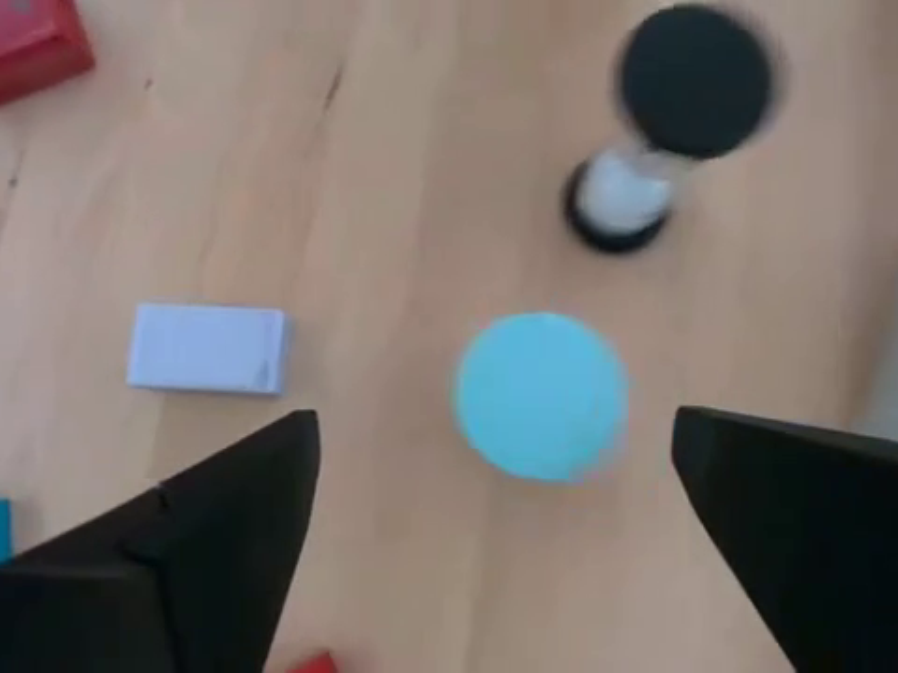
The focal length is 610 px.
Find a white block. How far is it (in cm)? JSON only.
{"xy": [210, 348], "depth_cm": 24.7}
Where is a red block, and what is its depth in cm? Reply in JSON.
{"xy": [10, 45], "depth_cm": 26.4}
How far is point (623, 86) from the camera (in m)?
0.173
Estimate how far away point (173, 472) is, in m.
0.254
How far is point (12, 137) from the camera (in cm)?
28.3
